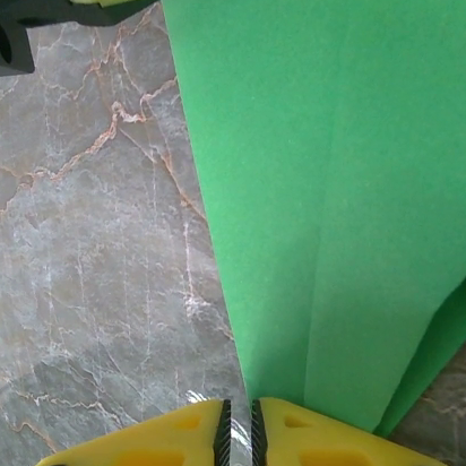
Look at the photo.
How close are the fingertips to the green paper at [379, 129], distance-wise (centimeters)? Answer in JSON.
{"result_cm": 6.3}
